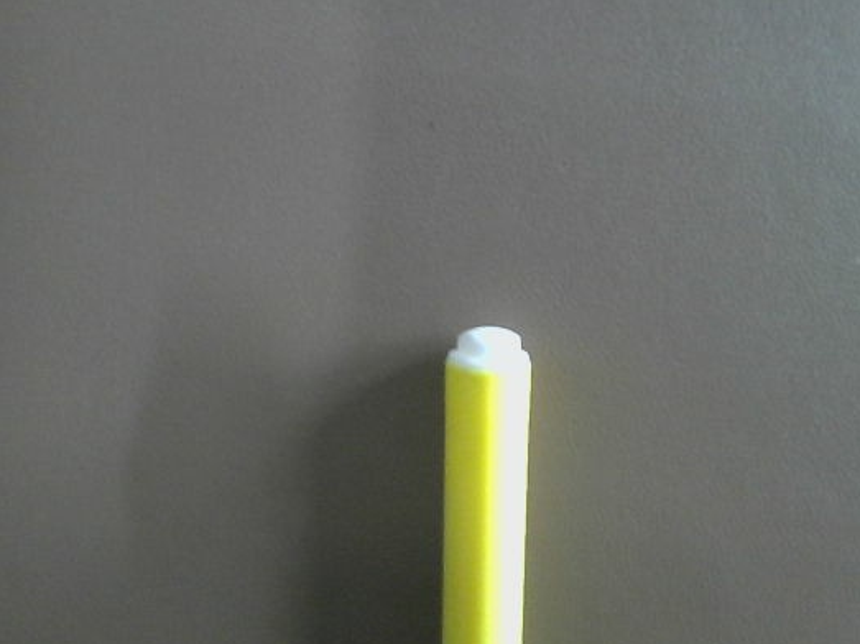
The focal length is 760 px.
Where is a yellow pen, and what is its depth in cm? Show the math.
Position in the image: (487, 367)
Opposite edges: (444, 496), (525, 497)
Apparent span = sqrt((525 - 444)**2 + (497 - 496)**2) = 81 px
Actual span ~ 1.5 cm
Depth = focal length * actual span / apparent span = 760 * 1.5 / 81 = 14.1 cm
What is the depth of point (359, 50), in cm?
14.8
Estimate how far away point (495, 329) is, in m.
0.147
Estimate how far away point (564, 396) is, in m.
0.153
